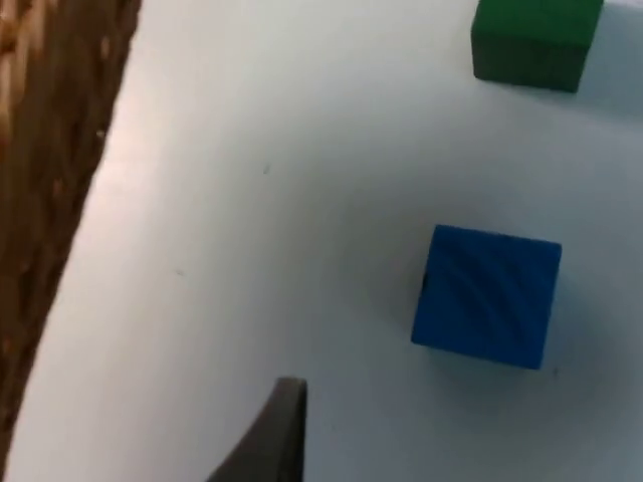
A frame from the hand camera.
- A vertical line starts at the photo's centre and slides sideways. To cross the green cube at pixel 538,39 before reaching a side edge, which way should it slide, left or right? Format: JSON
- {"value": "right"}
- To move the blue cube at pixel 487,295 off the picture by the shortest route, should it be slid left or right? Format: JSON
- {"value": "right"}
